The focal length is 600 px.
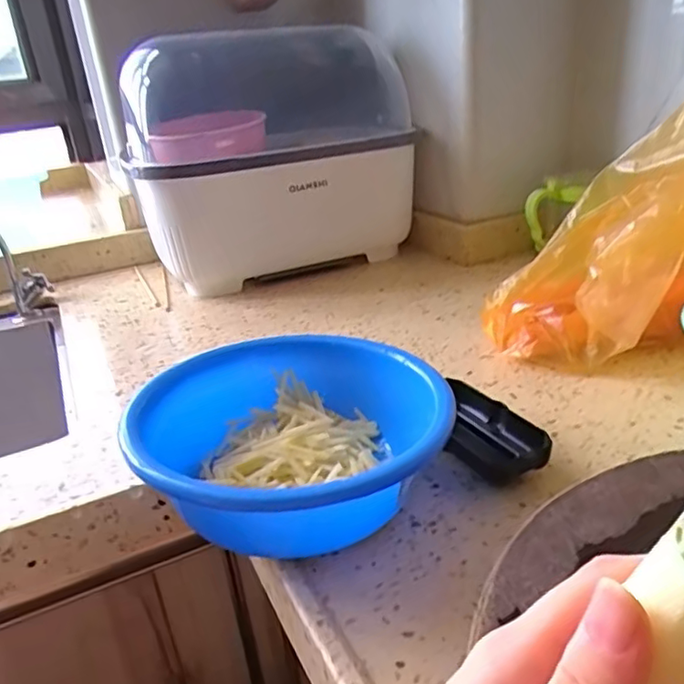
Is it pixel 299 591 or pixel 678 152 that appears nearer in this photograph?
pixel 299 591

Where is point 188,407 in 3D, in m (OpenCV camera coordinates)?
(-0.107, 0.046, 0.417)

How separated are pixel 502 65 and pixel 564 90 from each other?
10.5cm

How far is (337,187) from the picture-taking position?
0.762 m

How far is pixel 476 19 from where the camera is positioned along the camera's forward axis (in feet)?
2.382

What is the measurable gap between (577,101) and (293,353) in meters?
0.606

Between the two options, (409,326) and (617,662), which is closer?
(617,662)

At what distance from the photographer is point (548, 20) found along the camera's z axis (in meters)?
0.754

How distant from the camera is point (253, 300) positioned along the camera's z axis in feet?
2.433

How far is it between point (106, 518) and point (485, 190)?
2.150 feet

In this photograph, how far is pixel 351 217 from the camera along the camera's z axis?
831mm

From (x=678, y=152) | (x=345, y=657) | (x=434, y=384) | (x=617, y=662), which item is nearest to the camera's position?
(x=617, y=662)

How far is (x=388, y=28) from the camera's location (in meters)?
0.871

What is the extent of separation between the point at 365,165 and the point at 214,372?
418 millimetres

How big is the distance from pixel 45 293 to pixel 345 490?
2.259 feet

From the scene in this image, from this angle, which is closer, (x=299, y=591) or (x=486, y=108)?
(x=299, y=591)

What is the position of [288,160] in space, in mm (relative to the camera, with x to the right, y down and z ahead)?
(-62, -212, 697)

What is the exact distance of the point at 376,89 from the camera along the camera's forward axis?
95.5 centimetres

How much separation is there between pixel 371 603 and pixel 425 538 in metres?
0.055

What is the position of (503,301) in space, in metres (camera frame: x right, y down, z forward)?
(0.151, -0.038, 0.557)

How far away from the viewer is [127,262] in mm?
919

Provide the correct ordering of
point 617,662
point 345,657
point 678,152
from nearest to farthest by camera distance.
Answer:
point 617,662 < point 345,657 < point 678,152

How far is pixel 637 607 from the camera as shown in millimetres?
138
